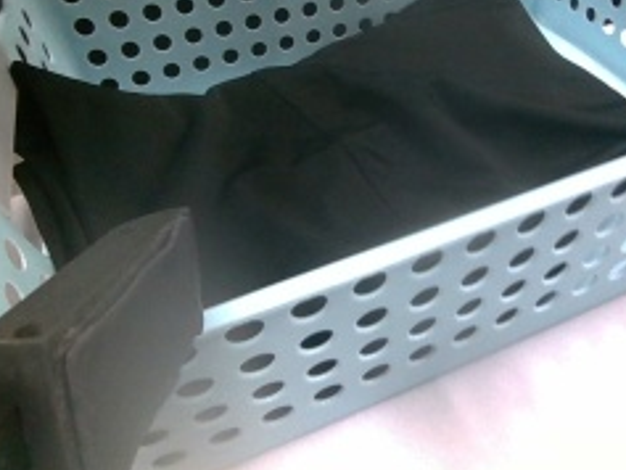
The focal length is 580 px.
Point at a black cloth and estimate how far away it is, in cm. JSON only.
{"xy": [352, 146], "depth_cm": 23.7}
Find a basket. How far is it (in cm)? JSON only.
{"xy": [225, 1], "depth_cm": 28.1}
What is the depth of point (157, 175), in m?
0.223
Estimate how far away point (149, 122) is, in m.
0.232
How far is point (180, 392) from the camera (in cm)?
13.1
